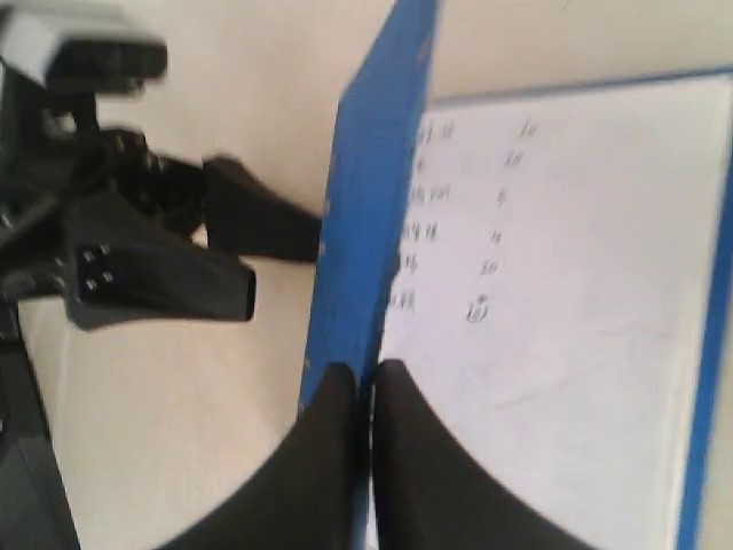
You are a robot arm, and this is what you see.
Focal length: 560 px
| can see the written page | yes |
| the point at (x=220, y=518) depth estimate | 7cm |
